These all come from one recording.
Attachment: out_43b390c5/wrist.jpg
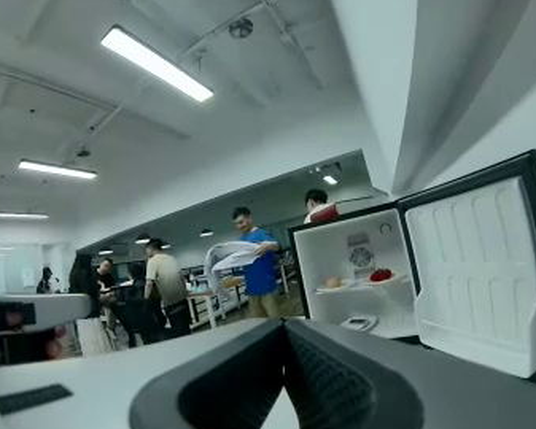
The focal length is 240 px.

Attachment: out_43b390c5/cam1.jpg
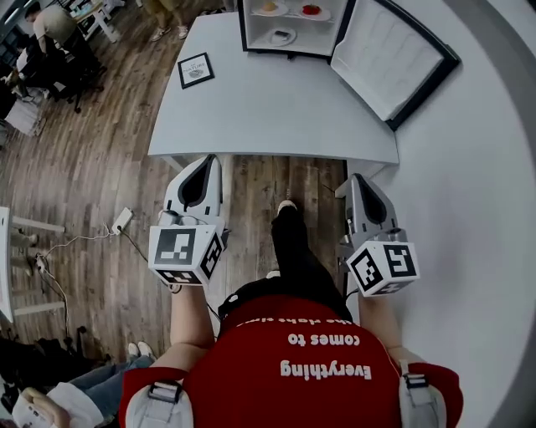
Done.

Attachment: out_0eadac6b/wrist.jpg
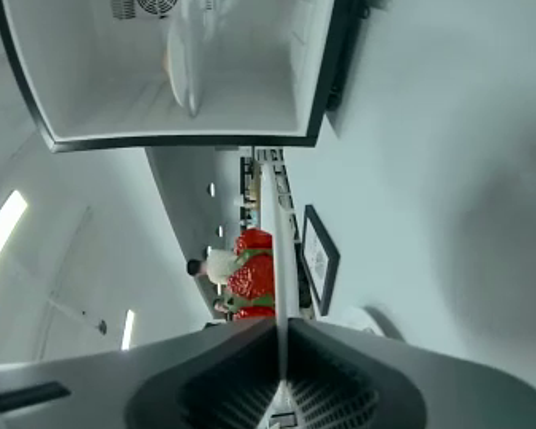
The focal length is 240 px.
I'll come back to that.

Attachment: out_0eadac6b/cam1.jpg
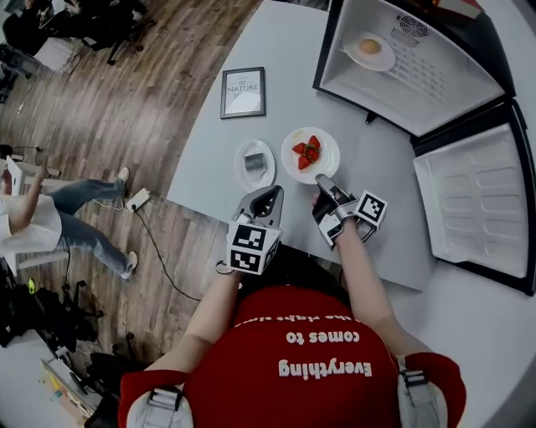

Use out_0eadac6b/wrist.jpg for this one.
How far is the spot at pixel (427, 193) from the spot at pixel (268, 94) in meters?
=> 0.32
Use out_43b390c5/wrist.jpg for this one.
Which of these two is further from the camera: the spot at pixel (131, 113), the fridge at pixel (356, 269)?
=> spot at pixel (131, 113)
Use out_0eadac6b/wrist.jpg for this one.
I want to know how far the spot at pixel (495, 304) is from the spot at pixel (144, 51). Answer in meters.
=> 0.62
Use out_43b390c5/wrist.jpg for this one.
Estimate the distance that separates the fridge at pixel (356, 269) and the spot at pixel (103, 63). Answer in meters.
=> 2.95
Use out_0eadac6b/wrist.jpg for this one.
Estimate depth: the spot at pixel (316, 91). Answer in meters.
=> 0.30
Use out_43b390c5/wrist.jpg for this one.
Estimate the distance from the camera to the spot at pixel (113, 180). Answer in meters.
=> 4.80
